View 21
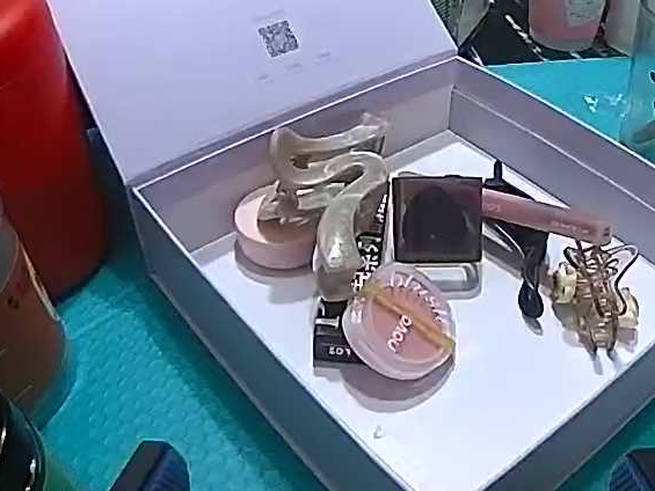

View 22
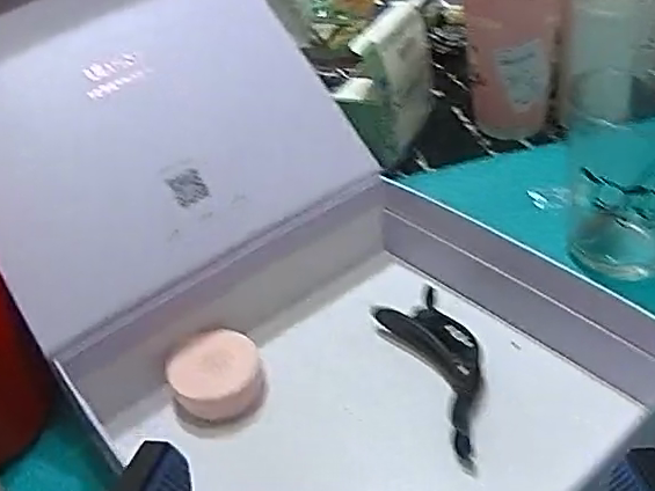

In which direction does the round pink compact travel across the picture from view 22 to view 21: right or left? Right.
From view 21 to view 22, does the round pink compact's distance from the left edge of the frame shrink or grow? Shrink.
